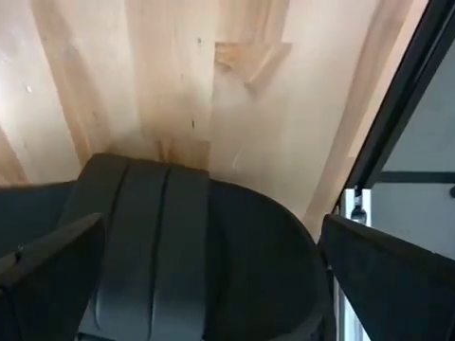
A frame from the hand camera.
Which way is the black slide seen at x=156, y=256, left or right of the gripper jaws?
left
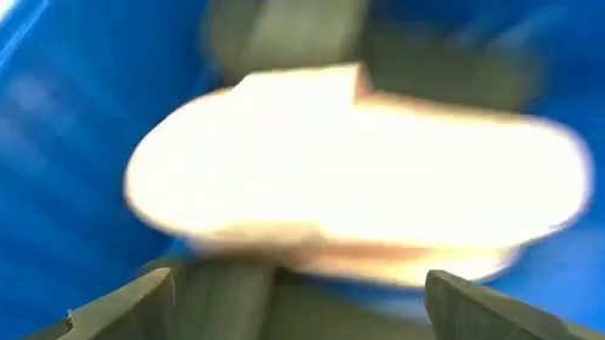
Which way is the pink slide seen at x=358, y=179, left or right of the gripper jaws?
right
